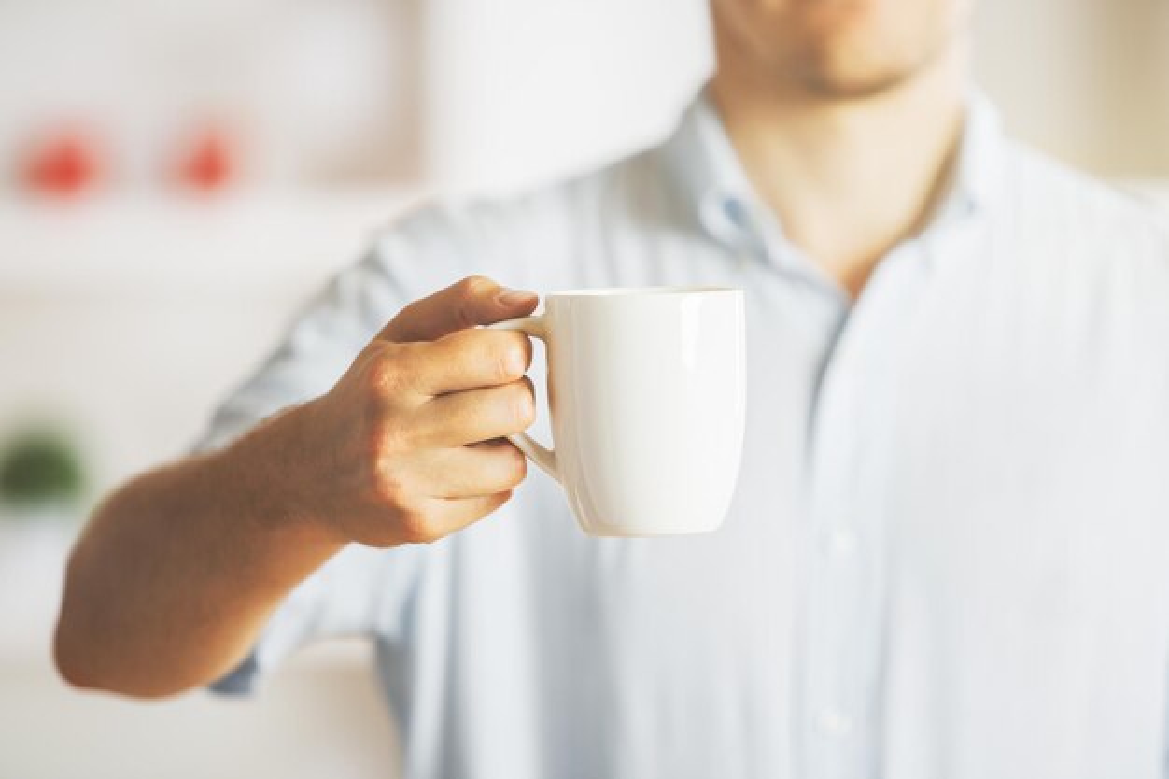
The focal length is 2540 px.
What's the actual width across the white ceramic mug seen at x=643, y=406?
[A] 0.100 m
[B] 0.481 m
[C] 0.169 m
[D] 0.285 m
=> A
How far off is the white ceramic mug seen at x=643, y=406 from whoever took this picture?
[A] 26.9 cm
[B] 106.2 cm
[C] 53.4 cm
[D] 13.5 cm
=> B
